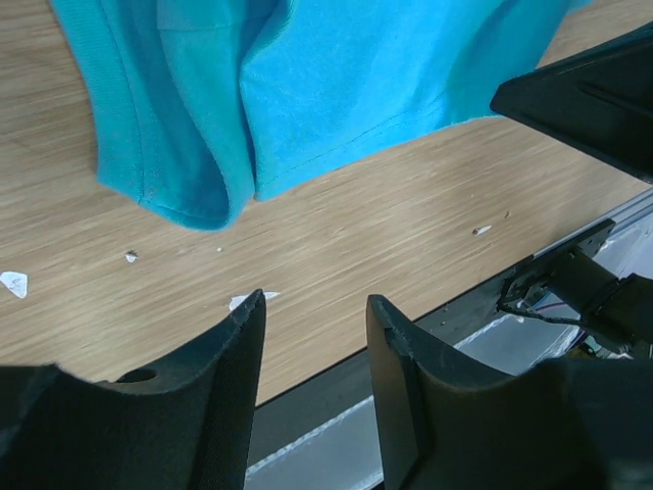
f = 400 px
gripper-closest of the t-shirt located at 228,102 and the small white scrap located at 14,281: the t-shirt
